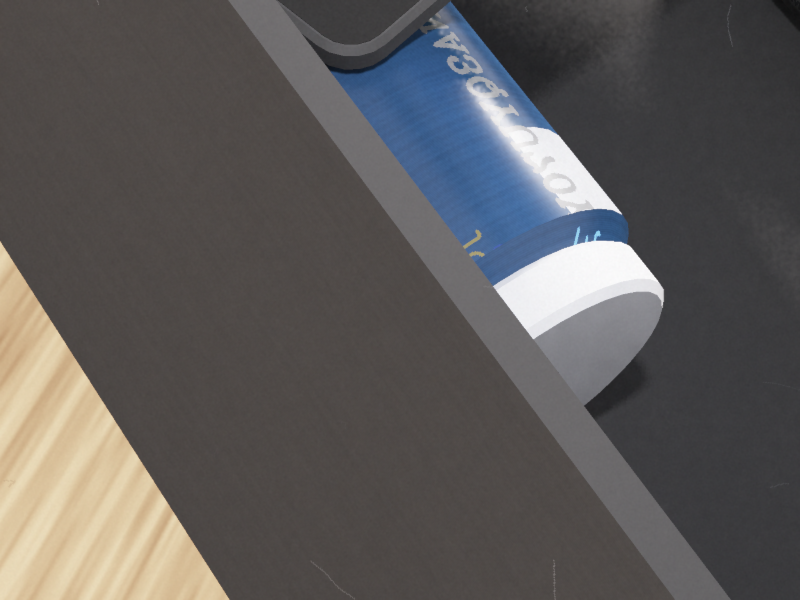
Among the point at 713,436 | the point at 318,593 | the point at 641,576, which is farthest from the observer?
the point at 713,436

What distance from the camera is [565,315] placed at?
0.40 metres

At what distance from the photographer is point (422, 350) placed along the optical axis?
1.103 ft

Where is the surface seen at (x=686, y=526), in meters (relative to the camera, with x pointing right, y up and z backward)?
(0.073, -0.057, -0.473)

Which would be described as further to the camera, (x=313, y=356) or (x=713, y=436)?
(x=713, y=436)

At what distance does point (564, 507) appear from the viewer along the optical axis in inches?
12.51

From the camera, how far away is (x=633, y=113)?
568mm

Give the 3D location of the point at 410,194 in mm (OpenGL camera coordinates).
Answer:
(2, 19, -338)

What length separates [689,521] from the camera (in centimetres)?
47.4

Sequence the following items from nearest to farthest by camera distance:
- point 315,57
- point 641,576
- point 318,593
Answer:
point 641,576
point 315,57
point 318,593

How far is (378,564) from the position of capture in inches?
14.39

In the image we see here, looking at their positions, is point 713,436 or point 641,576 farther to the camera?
point 713,436

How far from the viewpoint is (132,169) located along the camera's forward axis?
0.40 metres

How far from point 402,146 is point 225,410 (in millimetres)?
70

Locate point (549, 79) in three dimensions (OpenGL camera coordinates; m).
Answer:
(0.045, 0.067, -0.563)

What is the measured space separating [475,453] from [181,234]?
0.09 meters

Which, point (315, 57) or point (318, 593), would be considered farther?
point (318, 593)

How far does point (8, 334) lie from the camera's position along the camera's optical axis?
43.7cm

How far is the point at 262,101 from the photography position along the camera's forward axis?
0.35 metres

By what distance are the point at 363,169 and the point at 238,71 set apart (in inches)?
1.44

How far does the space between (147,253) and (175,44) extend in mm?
52

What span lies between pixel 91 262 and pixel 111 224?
0.61 inches

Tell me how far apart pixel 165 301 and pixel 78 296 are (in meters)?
0.04
